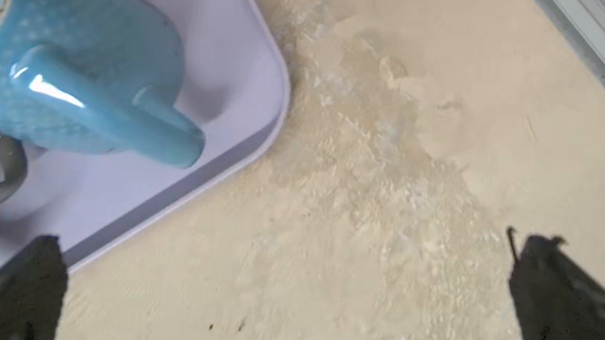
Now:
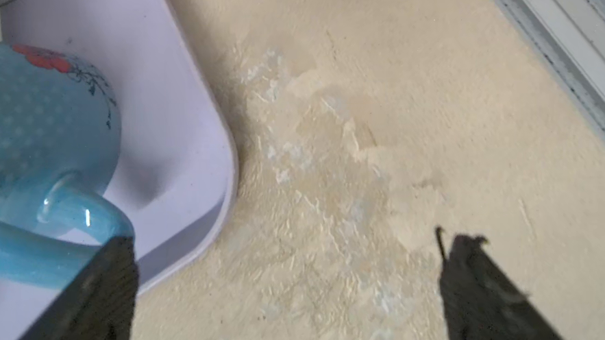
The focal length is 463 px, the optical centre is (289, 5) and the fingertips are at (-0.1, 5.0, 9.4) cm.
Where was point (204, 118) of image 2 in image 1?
[261, 52]
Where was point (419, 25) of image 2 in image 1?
out of view
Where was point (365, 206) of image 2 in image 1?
[398, 124]
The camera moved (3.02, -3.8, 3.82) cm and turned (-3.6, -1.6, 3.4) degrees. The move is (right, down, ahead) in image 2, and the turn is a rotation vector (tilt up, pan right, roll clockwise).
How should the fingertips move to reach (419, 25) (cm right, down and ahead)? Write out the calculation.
Match in image 1: out of view, so can't triangulate
Estimated depth ~ 19.3 cm
Right of the camera = (x - centre x) * depth / focal length = (419 - 289) * 19.3 / 463 = 5.4 cm
Down from the camera = (y - centre y) * depth / focal length = (25 - 5) * 19.3 / 463 = 0.8 cm
Offset = (right, down, depth) - fingertips = (5.4, 0.8, 19.3) - (-0.1, 5.0, 9.4) = (5.5, -4.2, 9.9) cm
Between the fingers? no
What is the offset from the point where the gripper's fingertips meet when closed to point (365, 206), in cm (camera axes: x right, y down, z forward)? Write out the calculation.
Match in image 1: (398, 124)
Lens distortion: small
Without the rotation = (398, 124) rotated by (3.6, 1.6, -3.4) degrees = (416, 87)
Parallax in y = 87 - 206 = -119 px
Pixels from centre = 87 - 5 = 82 px
Depth = (focal length * move down - pixels from centre * move ahead) / parallax = (463 * (-3.8) - 82 * 3.82) / (-119) = (-1759.4 - 313.24) / (-119) = -2072.64 / (-119) = 17.4 cm
Right of the camera ~ 2.8 cm
Down from the camera ~ 7.1 cm
Offset = (right, down, depth) - fingertips = (2.8, 7.1, 17.4) - (-0.1, 5.0, 9.4) = (2.9, 2.1, 8.0) cm
Between the fingers? no
